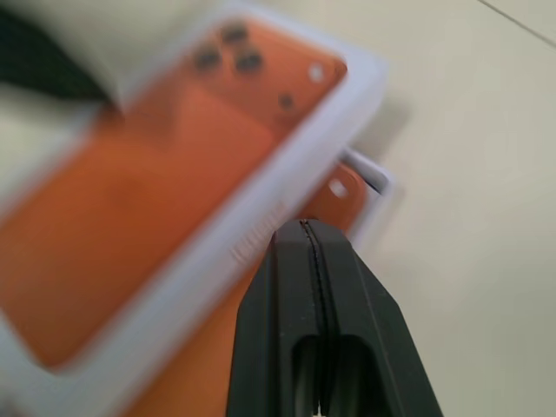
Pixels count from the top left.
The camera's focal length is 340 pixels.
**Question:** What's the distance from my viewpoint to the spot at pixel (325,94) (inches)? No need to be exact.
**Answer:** 5 in.

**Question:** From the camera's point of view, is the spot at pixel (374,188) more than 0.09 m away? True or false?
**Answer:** True.

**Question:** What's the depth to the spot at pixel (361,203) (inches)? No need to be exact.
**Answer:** 6 in.

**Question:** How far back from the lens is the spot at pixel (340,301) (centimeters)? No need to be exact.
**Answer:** 6 cm.

